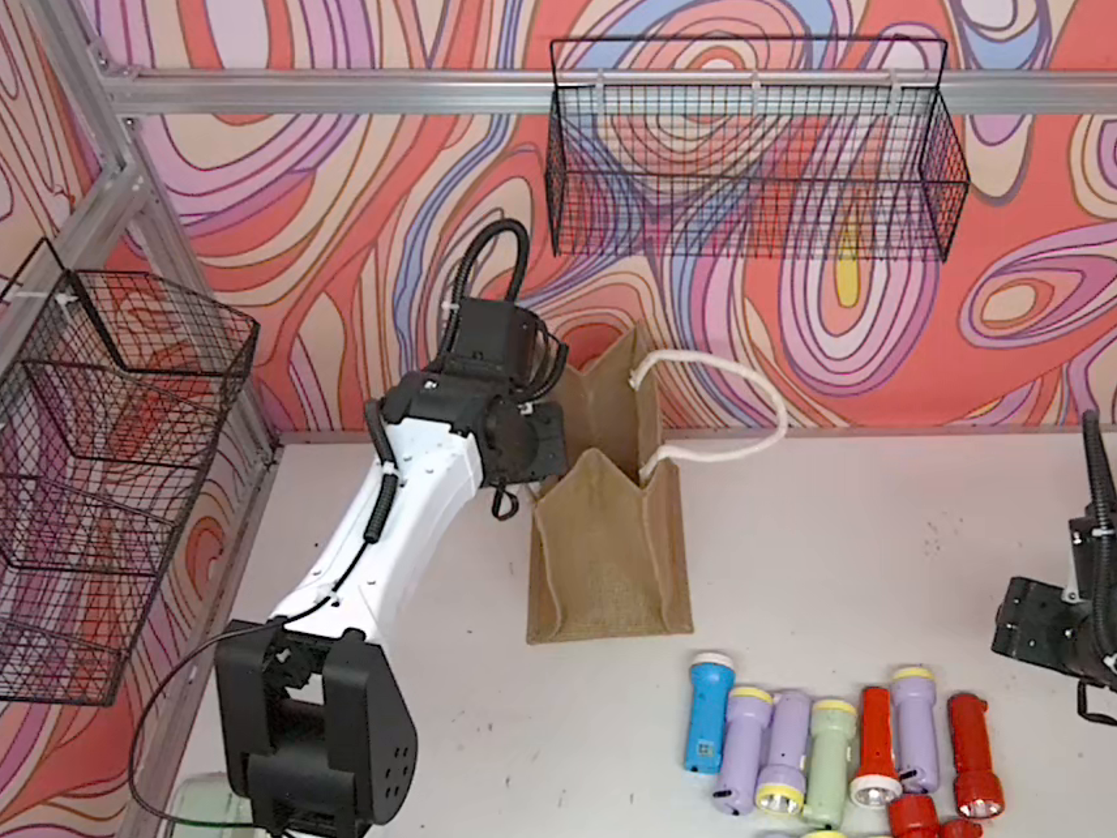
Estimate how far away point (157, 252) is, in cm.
101.9
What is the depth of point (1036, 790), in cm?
91.7
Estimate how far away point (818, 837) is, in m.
0.862
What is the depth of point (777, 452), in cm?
93.1
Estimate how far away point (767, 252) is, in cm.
108.7
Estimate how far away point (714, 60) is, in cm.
91.4
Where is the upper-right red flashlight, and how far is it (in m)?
(980, 796), 0.891 m
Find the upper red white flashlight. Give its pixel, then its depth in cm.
(876, 785), 89.7 cm
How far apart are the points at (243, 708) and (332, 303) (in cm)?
70.5
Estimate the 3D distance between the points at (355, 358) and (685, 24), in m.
0.557
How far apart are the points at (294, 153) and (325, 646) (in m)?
0.653
